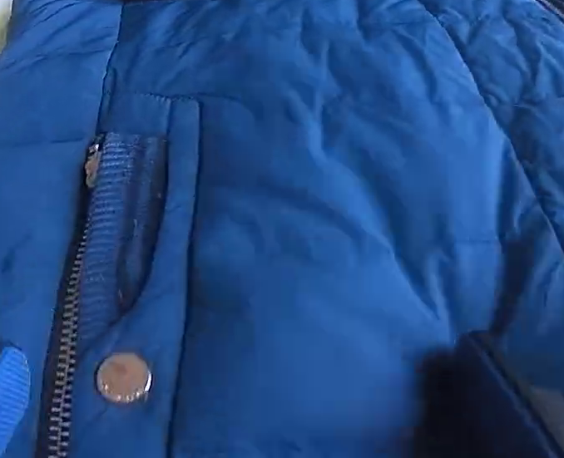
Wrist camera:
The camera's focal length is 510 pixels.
Compared with the point at (40,160), the point at (259,14) is farther from the lens by 4.0 cm.
The camera sees the large blue quilted jacket at (367,153) at a depth of 14.4 cm.
The camera is separated from the point at (227,452) by 9.9 cm.
The camera is separated from the metal snap at (124,378) by 11.0 cm.
The photo places the point at (461,85) at a depth of 15.9 cm.
The depth of the point at (290,115) is 15.7 cm.
The estimated distance from the metal snap at (124,378) to the large blue quilted jacket at (367,153) is 8.9 cm.
Relative to the camera, the point at (180,269) sits at a depth of 12.7 cm.
